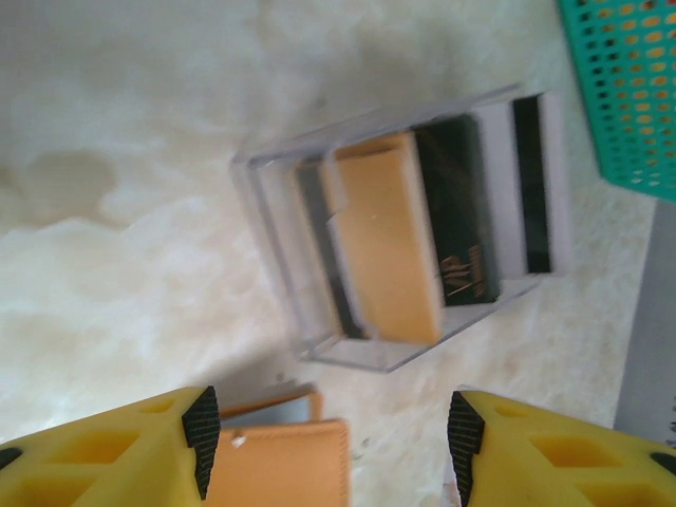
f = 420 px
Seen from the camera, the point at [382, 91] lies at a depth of 218 mm.
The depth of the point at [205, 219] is 173 mm.
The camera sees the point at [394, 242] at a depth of 174 mm.
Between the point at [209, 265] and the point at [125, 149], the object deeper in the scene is the point at [209, 265].
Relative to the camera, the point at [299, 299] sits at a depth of 205 mm.
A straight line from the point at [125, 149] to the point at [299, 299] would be 101 mm long.
